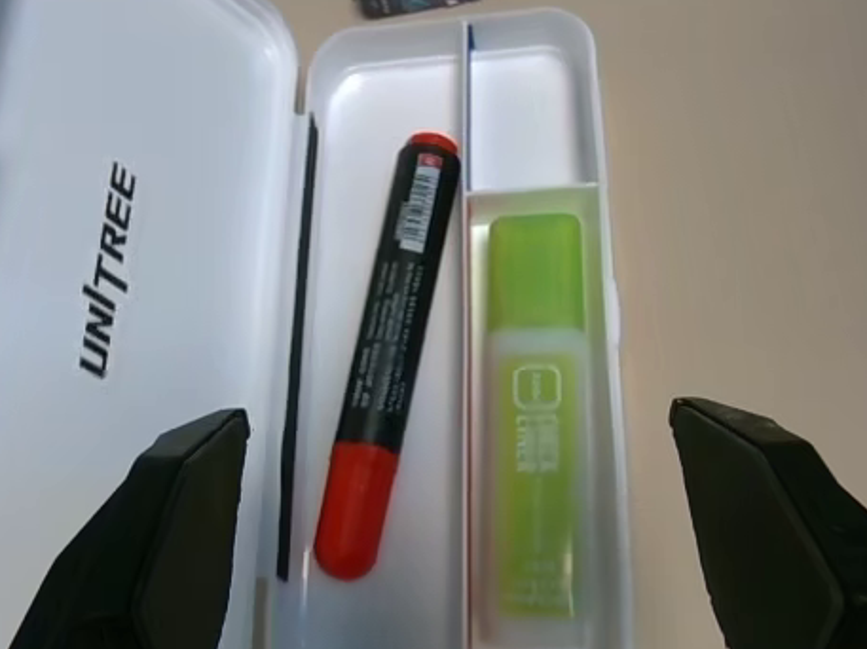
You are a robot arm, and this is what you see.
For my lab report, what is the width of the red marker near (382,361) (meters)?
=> 0.017 m
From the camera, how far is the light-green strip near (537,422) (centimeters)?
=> 18.5 cm
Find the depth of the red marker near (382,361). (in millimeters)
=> 192 mm
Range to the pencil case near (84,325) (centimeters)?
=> 16.5 cm
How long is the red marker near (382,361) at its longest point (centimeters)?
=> 12.5 cm
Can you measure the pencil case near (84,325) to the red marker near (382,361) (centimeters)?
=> 7.1 cm
